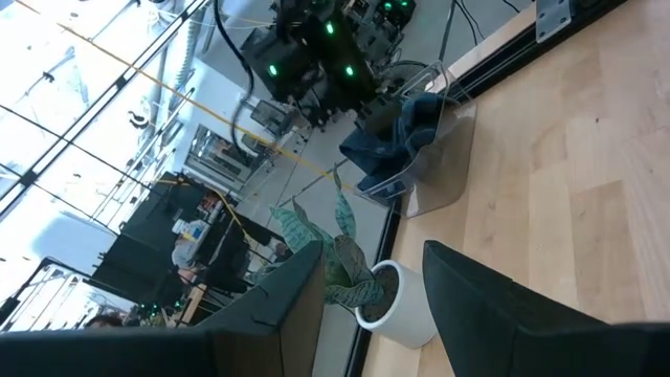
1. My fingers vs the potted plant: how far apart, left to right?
46 mm right.
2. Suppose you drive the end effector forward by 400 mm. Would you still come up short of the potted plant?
No.
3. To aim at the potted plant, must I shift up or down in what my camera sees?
Down.
